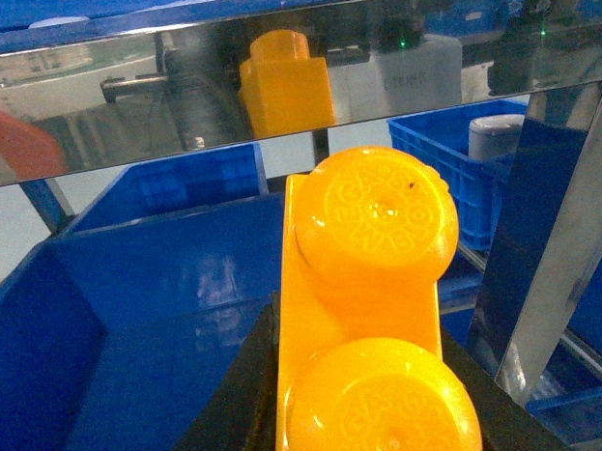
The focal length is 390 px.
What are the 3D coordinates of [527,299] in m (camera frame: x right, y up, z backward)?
(0.122, -0.040, -0.207)

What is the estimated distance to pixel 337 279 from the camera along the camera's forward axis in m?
0.066

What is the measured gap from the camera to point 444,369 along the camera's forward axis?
0.062 m

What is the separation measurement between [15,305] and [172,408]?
216mm

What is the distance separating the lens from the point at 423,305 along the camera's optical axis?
2.64 inches

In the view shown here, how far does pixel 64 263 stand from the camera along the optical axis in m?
0.545

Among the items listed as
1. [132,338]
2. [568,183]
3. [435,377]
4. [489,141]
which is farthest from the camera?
[489,141]

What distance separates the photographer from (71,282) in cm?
55.3

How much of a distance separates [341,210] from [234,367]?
0.113 feet

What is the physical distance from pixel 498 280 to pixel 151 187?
36.13 inches

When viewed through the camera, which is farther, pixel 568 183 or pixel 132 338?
pixel 132 338

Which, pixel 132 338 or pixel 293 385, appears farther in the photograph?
pixel 132 338

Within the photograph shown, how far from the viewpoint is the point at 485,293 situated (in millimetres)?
242

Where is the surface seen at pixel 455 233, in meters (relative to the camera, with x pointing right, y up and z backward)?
(0.026, -0.001, -0.066)

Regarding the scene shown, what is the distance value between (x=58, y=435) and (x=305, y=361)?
0.516 metres

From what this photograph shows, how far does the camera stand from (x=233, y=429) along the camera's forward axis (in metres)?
0.060

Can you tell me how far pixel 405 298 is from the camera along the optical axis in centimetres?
6.6
